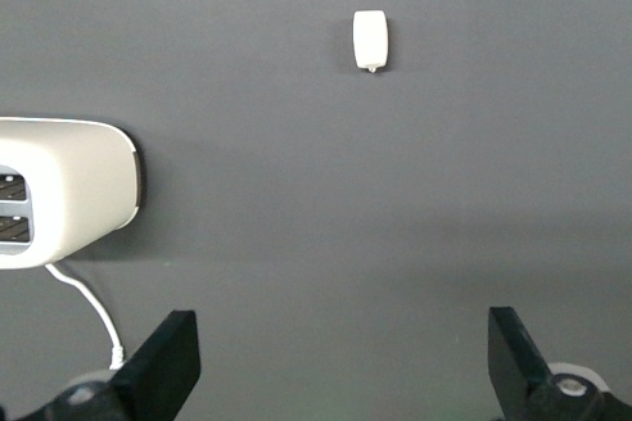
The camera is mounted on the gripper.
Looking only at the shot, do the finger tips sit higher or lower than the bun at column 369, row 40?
lower

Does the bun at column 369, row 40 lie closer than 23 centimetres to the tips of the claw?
no

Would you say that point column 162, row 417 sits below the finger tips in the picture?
yes

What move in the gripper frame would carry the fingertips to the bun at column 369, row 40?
0.2 centimetres right, then 15.3 centimetres up, then 40.7 centimetres forward

